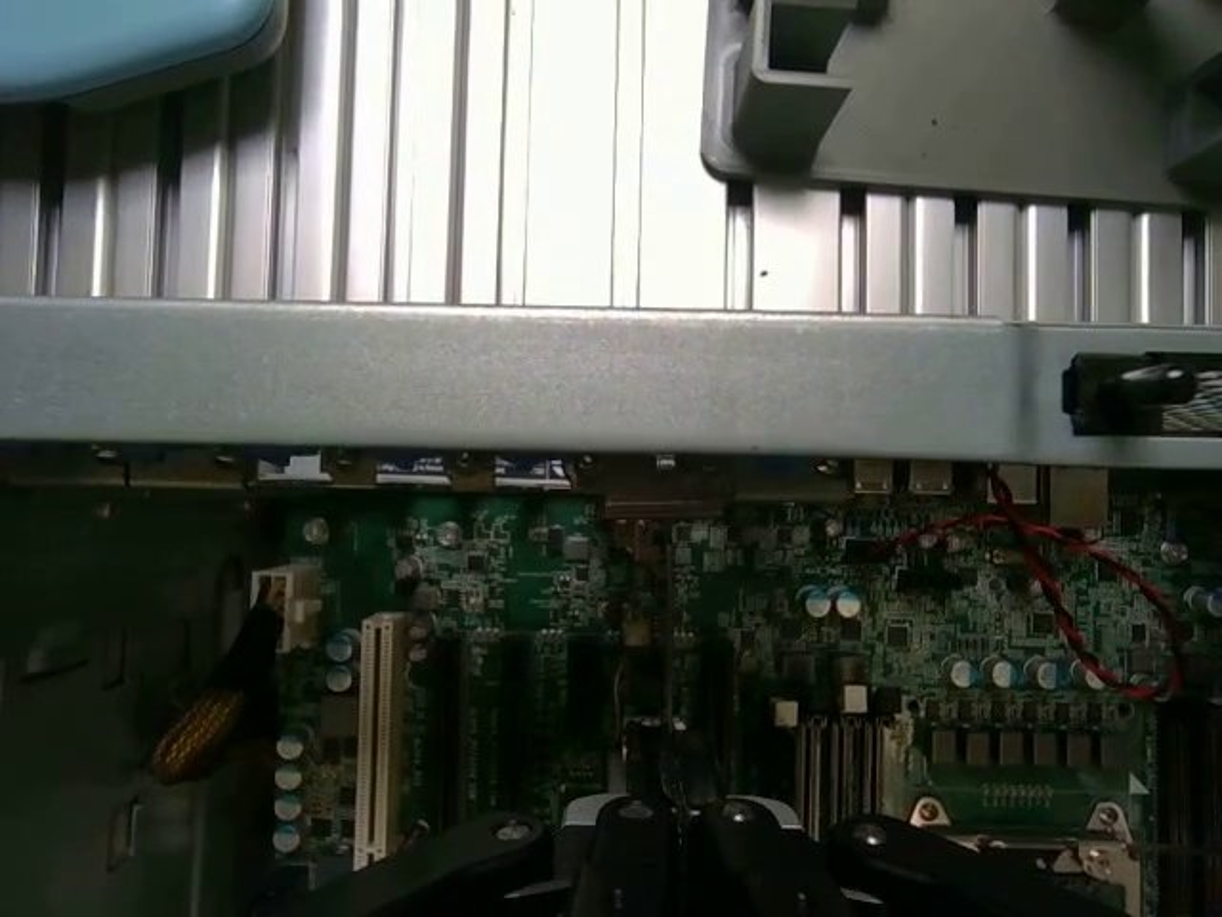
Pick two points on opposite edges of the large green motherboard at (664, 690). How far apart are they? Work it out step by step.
Actual span: about 27.5 cm
Opposite edges: (277, 676), (1153, 709)
Span in pixels = sqrt((1153 - 277)^2 + (709 - 676)^2) = 877 px
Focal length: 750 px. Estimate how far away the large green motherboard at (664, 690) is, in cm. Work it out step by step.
Depth = focal length * actual span / span in pixels = 750 * 27.5 / 877 = 23.5 cm
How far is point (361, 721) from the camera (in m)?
0.222
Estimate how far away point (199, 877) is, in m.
0.204
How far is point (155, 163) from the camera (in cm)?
25.7
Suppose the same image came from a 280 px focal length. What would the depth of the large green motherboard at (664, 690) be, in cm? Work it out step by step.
Depth = focal length * actual span / span in pixels = 280 * 27.5 / 877 = 8.8 cm
